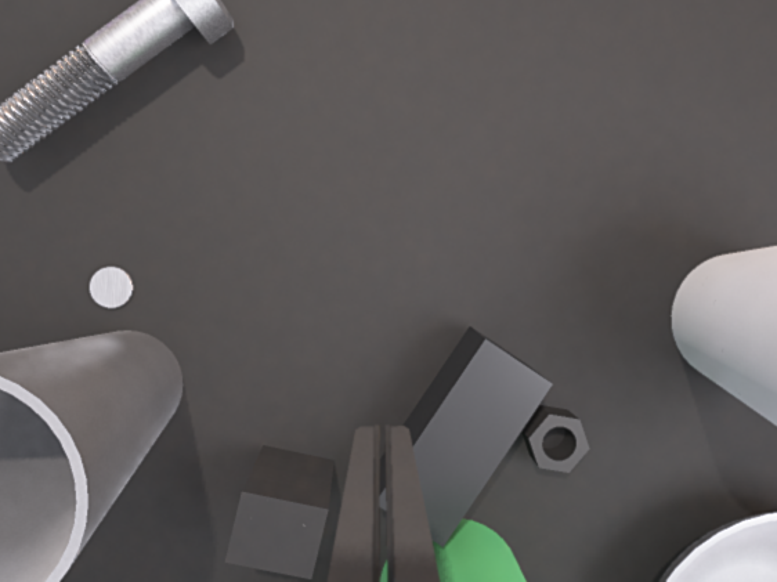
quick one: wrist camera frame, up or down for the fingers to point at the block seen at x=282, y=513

Down.

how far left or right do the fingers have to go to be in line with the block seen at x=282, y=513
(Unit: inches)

1.6 in to the left.

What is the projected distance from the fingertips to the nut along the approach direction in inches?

Approximately 3.8 in.

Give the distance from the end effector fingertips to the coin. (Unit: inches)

Approximately 7.4 in.

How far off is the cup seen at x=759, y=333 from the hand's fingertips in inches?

Approximately 6.3 in.

